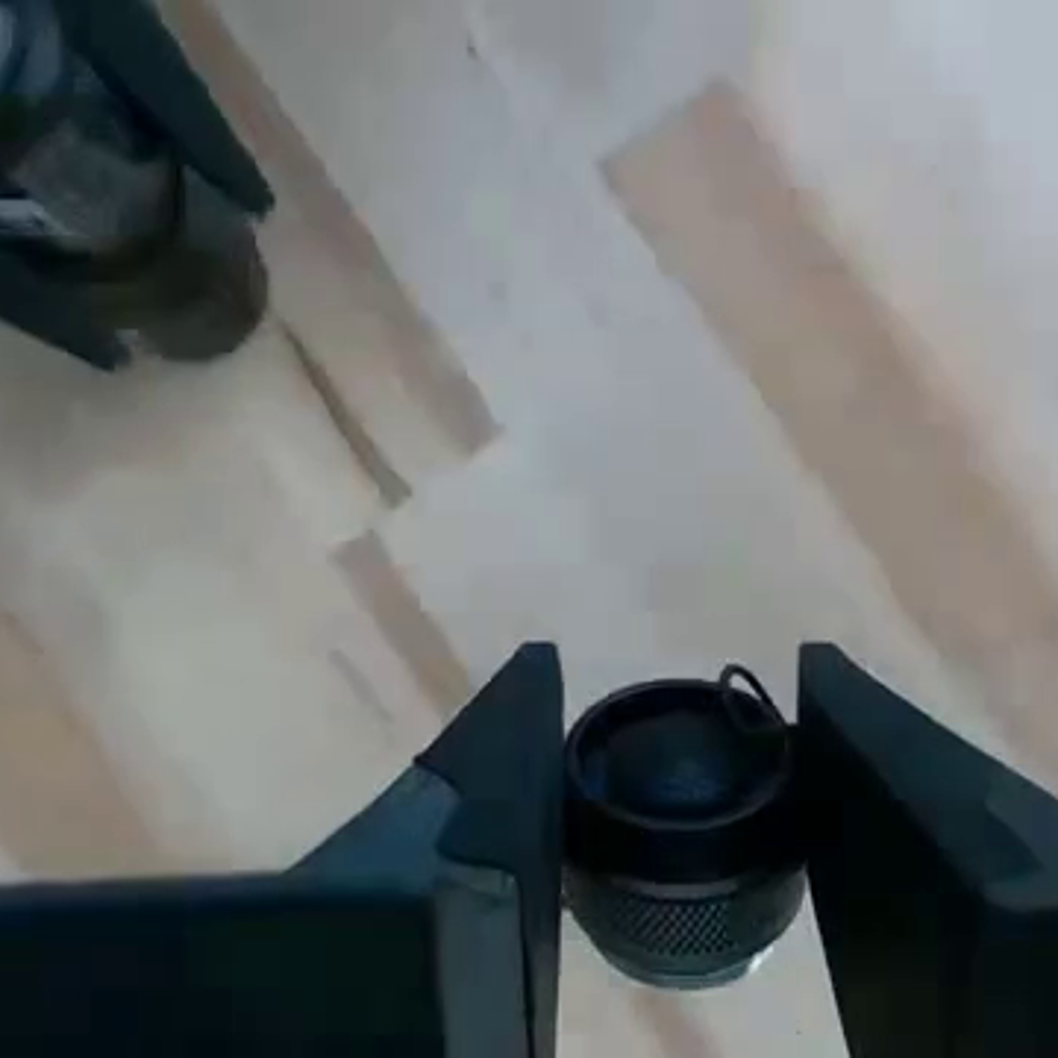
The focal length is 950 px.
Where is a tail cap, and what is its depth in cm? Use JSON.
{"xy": [674, 830], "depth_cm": 8.7}
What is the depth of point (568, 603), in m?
0.211
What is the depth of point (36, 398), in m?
0.220
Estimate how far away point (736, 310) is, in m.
0.215
